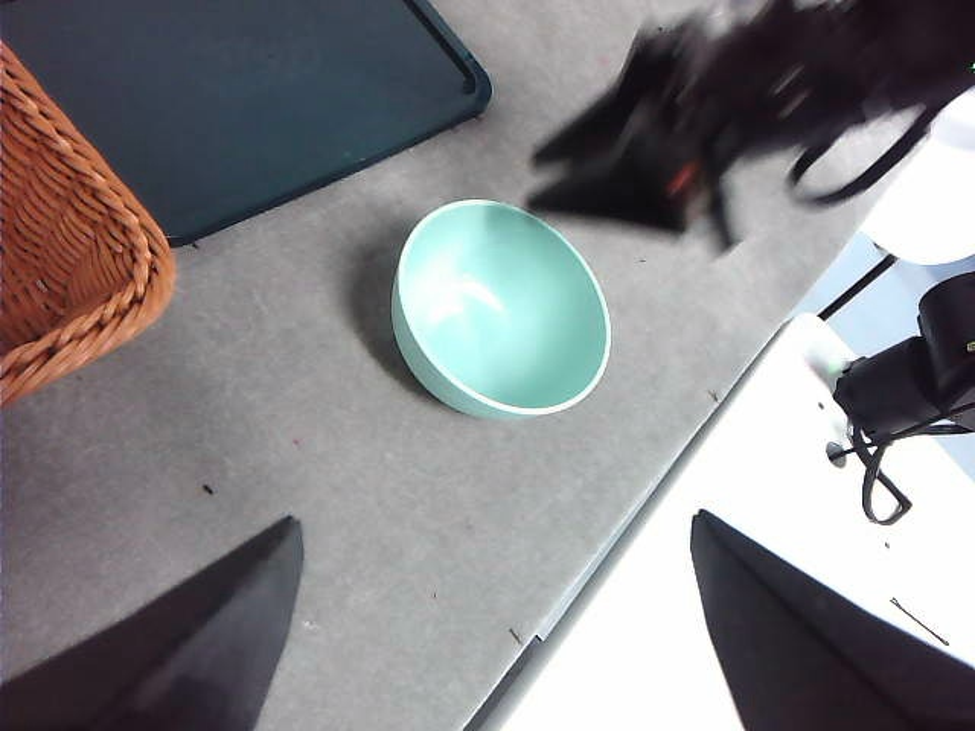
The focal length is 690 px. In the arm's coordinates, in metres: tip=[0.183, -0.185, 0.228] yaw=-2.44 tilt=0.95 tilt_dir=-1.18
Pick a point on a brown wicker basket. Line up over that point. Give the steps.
Brown wicker basket: pixel (86, 259)
Spot straight below the gripper: (301, 671)
Gap right in the image: about -0.114 m
Gap up in the image: about 0.139 m
Image right, in the arm's axes = (cos(yaw), sin(yaw)) = (cos(-2.44), sin(-2.44)) = (-0.764, -0.645)
Image up, in the arm's axes = (-sin(yaw), cos(yaw)) = (0.645, -0.764)
Move = gap right * image right + gap up * image up = -0.114 * (-0.764, -0.645) + 0.139 * (0.645, -0.764) = (0.177, -0.033) m
Goal = tip + move = (0.183, -0.185) + (0.177, -0.033) = (0.360, -0.218) m
Length of the move = sqrt(0.177^2 + (-0.033)^2) = 0.180 m
Lined up to begin with (within 0.02 m)? 0.180 >= 0.02, so no
